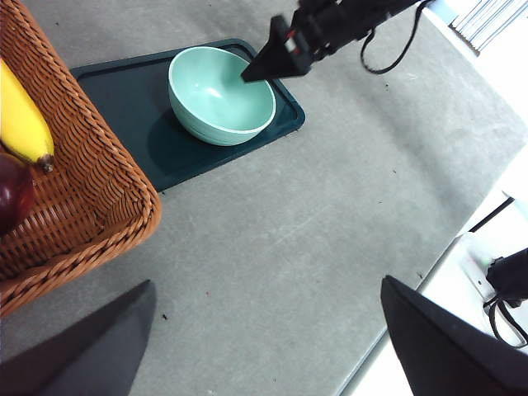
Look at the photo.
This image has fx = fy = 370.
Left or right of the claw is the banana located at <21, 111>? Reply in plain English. Compared with the jaws, the banana located at <21, 111> is off to the left.
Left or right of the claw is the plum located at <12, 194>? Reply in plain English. Compared with the jaws, the plum located at <12, 194> is off to the left.
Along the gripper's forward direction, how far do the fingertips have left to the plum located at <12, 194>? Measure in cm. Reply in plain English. Moving straight along its axis, the tool tip reaches the level of the plum located at <12, 194> after 14.5 centimetres.
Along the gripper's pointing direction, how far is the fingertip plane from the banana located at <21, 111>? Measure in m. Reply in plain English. Along the gripper's pointing direction, the banana located at <21, 111> lies ahead of the fingertips by 0.201 metres.
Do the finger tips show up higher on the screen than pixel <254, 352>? Yes.
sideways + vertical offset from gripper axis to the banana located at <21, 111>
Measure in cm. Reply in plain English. To line the gripper up with the banana located at <21, 111> in its own frame, it should move 20.0 centimetres to the left and 3.1 centimetres up.
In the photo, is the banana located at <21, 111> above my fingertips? Yes.
